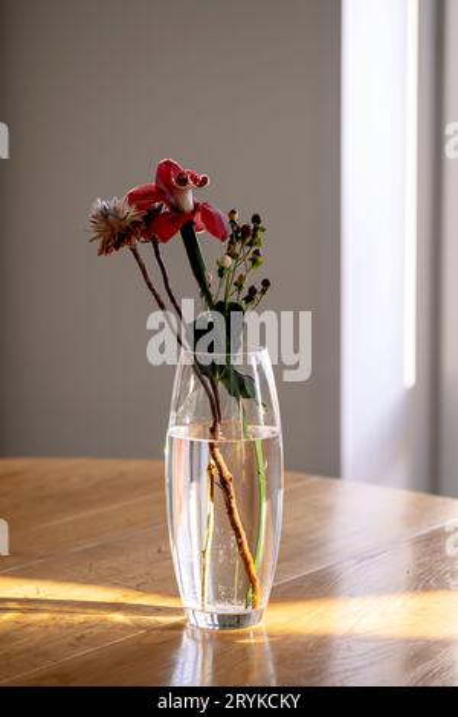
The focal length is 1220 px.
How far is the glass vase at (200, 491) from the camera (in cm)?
128.8
